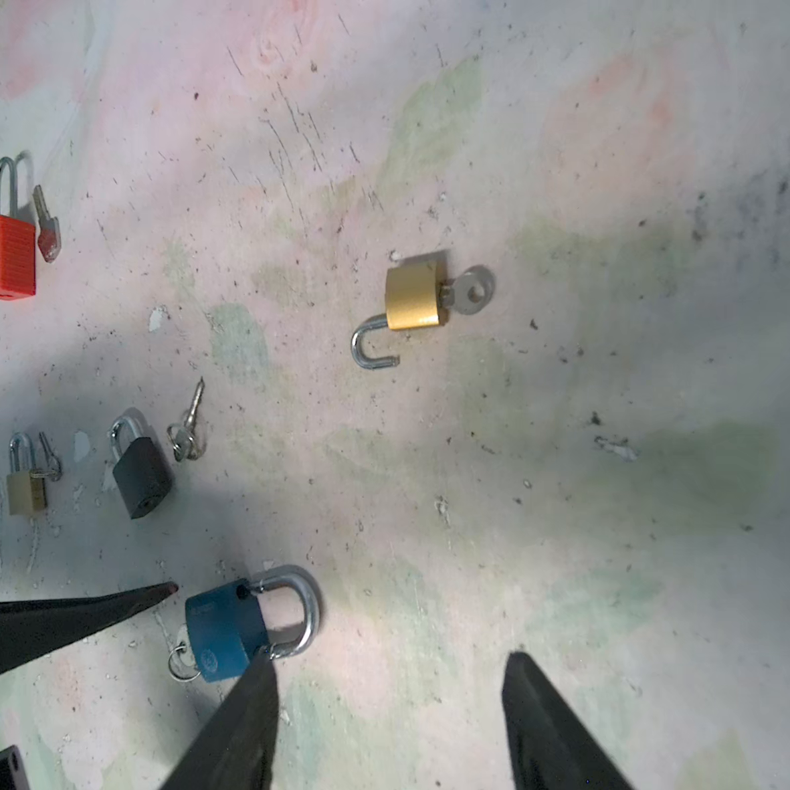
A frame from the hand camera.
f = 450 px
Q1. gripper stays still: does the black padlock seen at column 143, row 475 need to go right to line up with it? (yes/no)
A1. Yes

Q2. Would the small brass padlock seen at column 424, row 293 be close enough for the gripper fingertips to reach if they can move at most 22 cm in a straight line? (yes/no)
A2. Yes

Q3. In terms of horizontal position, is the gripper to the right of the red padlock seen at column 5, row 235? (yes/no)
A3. Yes

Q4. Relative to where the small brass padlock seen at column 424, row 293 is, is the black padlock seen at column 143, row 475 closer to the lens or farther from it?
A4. Farther

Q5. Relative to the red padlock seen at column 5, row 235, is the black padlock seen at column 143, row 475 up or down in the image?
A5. Down

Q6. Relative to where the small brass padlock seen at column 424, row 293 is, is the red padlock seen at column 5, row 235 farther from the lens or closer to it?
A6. Farther

